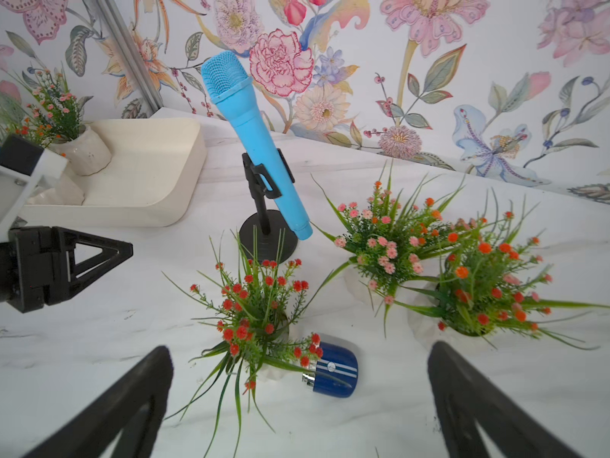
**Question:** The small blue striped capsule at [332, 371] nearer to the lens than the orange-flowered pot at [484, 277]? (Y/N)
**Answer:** N

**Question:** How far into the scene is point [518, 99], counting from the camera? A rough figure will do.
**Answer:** 44 centimetres

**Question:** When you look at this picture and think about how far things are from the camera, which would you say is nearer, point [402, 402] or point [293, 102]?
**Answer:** point [402, 402]

